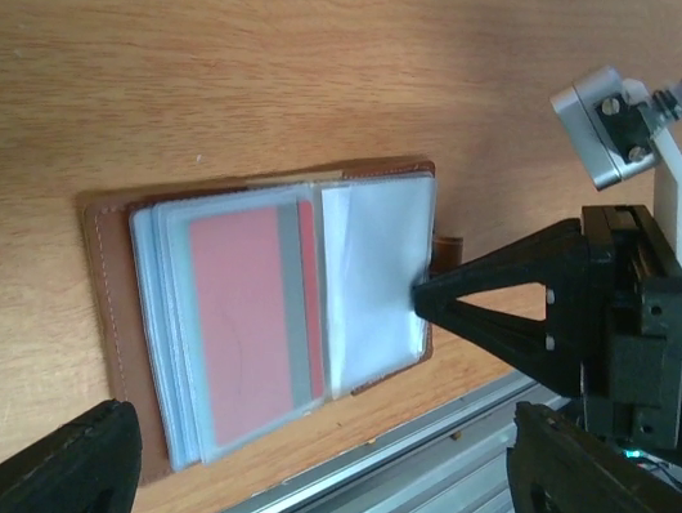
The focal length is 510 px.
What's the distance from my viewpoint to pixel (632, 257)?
7.6in.
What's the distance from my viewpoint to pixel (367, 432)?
9.9in.
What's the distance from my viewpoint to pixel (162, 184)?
6.6in.
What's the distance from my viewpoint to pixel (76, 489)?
3.0in.
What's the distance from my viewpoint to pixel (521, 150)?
11.6in.
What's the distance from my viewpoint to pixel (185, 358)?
6.9in.
